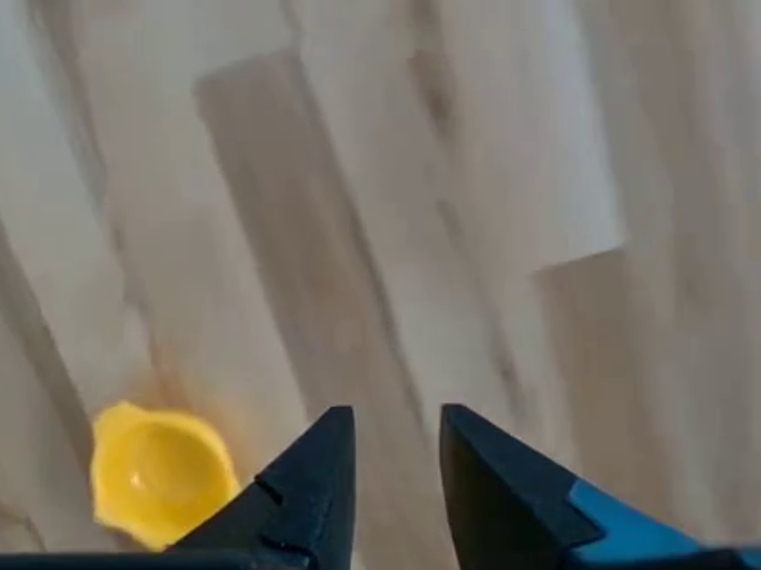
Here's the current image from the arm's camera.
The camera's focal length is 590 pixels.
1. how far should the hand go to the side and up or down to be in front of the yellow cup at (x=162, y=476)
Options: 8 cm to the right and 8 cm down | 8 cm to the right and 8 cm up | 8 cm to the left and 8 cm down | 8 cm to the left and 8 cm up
8 cm to the left and 8 cm down
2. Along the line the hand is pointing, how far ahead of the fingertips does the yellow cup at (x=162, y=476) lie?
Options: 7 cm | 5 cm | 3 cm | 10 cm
10 cm
